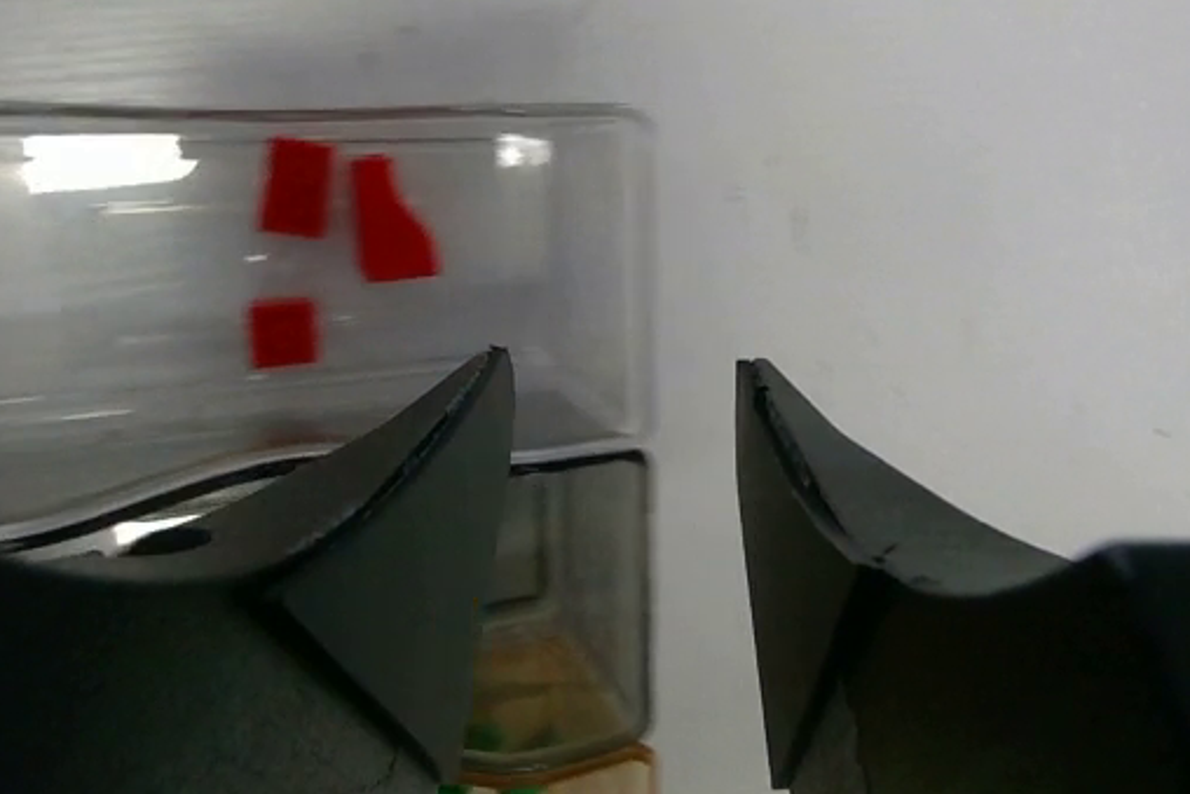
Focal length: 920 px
Identify the direction, left or right, in which the red lego at 397,247 must move to be horizontally centred in the picture.
Right
Could you work out how the small red brick at 282,324 must move to reach the red lego at 397,247, in terms of the camera's left/right, up/down and forward/back?
3.1 cm to the right, 2.0 cm up and 0.2 cm back
Do you think the small red brick at 282,324 is too wide for the gripper fingers if they open to 3 cm? Write 1 for yes and 0 for no.
0
